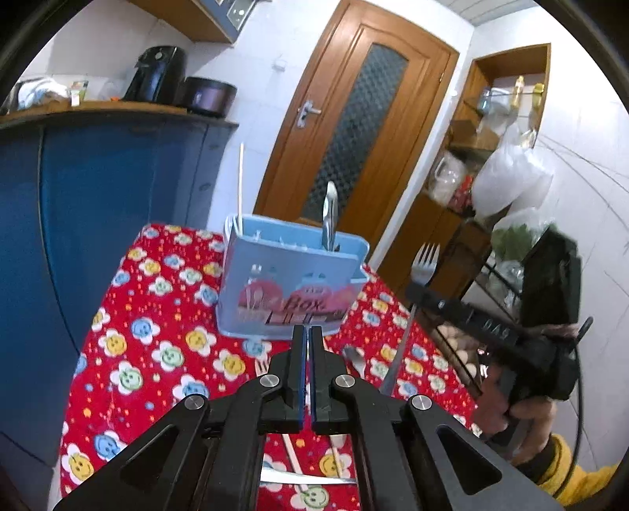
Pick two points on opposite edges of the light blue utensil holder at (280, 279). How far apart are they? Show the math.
Real span ~ 15.8 cm
Opposite edges: (287, 339), (300, 224)
Span in the image = sqrt((300 - 287)**2 + (339 - 224)**2) = 116 px
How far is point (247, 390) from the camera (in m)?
0.075
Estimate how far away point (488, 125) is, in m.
0.970
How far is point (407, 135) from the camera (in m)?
1.283
